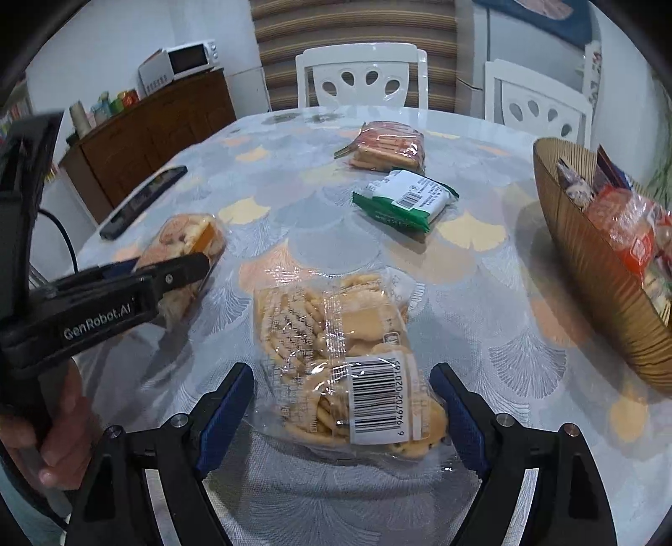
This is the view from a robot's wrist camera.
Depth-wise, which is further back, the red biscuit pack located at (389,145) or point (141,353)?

Farther: the red biscuit pack located at (389,145)

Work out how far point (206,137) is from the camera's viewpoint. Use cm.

Looks like 119.4cm.

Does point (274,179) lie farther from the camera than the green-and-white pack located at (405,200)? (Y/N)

Y

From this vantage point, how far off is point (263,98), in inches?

Maybe 54.1in.

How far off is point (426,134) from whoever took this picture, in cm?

31.0cm from the camera.

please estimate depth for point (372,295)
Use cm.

About 10.3cm from the camera.

